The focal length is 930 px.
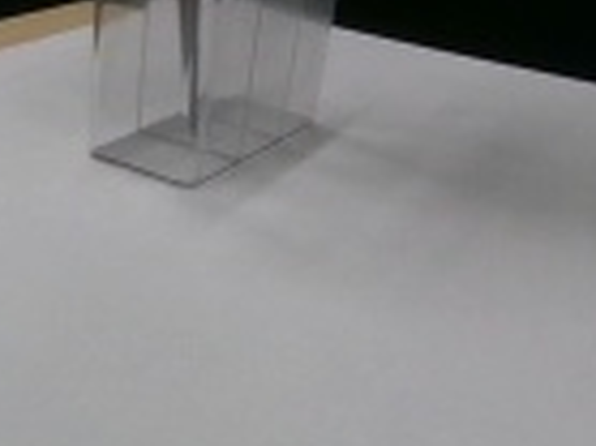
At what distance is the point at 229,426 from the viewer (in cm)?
25.9

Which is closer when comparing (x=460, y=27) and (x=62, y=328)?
(x=62, y=328)

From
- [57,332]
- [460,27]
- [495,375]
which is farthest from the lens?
[460,27]

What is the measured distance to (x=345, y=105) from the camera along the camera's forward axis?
0.542 metres

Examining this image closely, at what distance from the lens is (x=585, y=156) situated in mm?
517

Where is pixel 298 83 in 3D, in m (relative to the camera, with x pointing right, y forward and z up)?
(-0.002, 0.467, 0.067)

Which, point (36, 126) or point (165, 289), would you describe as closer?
point (165, 289)

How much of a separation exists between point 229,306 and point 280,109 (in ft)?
0.539

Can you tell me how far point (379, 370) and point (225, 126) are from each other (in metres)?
0.156

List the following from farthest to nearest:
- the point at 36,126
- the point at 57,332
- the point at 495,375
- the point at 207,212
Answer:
the point at 36,126 > the point at 207,212 > the point at 495,375 > the point at 57,332

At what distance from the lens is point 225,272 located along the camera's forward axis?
342 millimetres

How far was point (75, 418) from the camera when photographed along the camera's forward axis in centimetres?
24.9

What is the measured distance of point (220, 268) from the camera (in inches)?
13.52

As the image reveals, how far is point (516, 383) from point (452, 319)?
3.8 centimetres

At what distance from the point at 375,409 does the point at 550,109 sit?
35.7 cm

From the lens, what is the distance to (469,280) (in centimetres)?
36.6

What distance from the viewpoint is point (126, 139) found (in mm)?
406

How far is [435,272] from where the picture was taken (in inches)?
14.52

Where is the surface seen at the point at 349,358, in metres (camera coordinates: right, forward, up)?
(0.015, 0.301, -0.044)

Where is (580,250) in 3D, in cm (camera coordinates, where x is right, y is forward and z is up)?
(11.5, 40.7, -1.3)

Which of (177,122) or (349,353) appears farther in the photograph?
(177,122)

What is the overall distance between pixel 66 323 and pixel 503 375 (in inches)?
5.57

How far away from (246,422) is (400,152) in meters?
0.247
